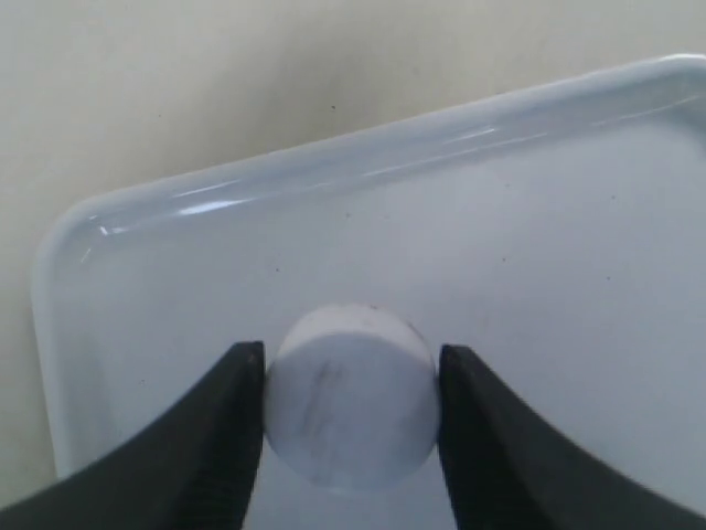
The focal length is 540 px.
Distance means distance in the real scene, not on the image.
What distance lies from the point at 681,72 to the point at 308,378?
0.556ft

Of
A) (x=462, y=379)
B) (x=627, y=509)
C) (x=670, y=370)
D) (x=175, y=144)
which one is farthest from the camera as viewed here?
(x=175, y=144)

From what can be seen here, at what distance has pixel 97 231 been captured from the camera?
0.666 feet

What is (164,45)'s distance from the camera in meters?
0.21

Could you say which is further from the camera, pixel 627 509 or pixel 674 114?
pixel 674 114

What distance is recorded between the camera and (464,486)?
6.8 centimetres

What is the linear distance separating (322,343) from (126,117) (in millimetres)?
149

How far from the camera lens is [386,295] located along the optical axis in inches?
7.58

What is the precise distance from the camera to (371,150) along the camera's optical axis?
0.20 meters

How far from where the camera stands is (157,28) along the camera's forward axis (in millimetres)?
215

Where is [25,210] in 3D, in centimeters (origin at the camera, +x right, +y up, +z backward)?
(-12.5, 1.2, -21.1)

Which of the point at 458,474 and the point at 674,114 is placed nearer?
the point at 458,474

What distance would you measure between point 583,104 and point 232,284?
0.14m

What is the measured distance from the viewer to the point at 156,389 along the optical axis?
19.7 cm

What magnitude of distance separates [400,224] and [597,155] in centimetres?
7.2

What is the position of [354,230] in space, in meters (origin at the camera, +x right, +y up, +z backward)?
(0.001, 0.004, -0.196)

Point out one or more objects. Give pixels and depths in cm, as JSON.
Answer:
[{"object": "table", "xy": [167, 99], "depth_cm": 21.1}]

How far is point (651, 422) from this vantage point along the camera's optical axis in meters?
0.18
